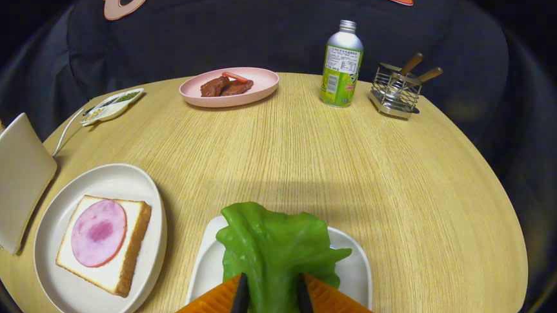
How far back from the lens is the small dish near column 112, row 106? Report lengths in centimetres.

The small dish near column 112, row 106 appears at a camera distance of 39.4 centimetres.

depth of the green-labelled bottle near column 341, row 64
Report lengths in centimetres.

Measured from the camera, the green-labelled bottle near column 341, row 64 is 30.4 centimetres away.

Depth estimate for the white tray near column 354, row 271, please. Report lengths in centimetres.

The estimated depth of the white tray near column 354, row 271 from the camera is 13.5 centimetres.

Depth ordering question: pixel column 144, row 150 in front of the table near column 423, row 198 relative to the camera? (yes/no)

no

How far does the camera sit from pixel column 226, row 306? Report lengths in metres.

Seen from the camera, pixel column 226, row 306 lies at a depth of 0.081 metres.

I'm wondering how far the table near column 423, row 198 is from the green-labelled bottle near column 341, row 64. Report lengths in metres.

distance from the green-labelled bottle near column 341, row 64 to the table near column 423, row 198 is roughly 0.256 metres

